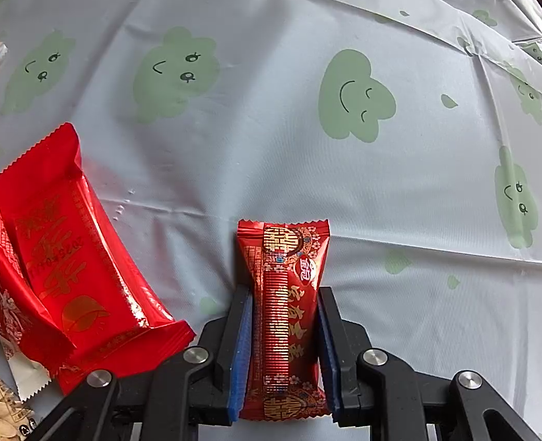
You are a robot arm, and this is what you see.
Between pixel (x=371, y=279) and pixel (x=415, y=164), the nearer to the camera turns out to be pixel (x=371, y=279).
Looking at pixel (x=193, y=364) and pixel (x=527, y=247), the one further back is pixel (x=527, y=247).
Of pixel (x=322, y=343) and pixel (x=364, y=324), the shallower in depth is pixel (x=322, y=343).
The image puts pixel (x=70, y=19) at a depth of fifteen centimetres.
